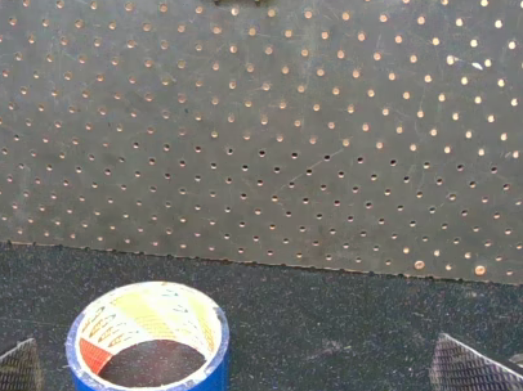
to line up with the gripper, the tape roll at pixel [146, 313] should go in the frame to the right.
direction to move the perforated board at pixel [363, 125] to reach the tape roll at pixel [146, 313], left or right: left
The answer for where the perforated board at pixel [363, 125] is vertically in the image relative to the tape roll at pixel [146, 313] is up.
